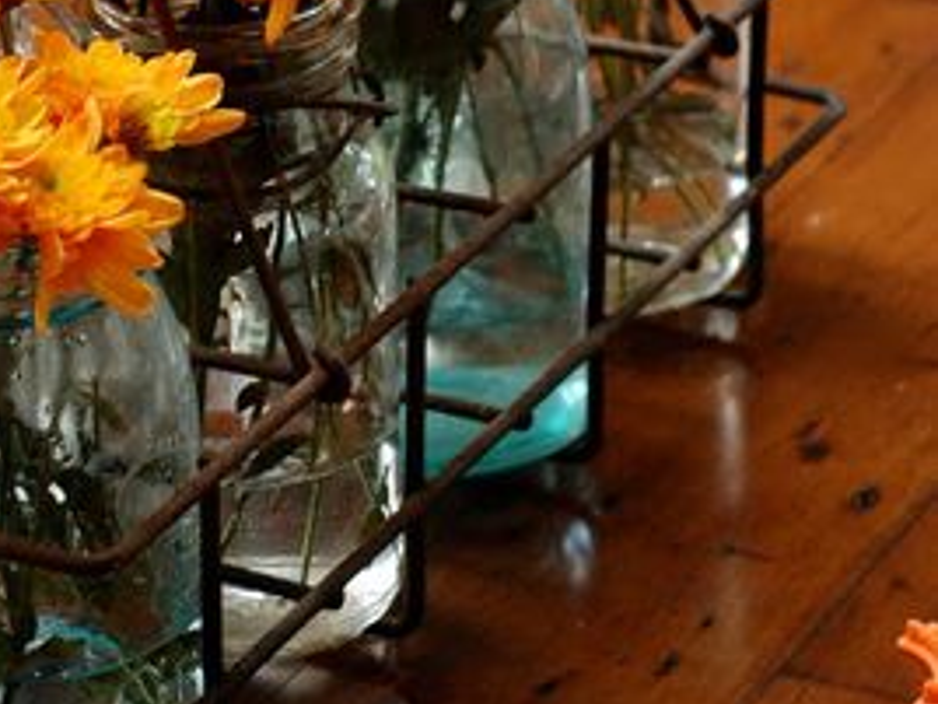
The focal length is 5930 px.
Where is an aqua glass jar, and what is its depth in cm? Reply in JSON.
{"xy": [320, 288], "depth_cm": 153.0}
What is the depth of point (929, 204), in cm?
182.0
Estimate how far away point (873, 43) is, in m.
1.936
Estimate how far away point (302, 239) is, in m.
1.527
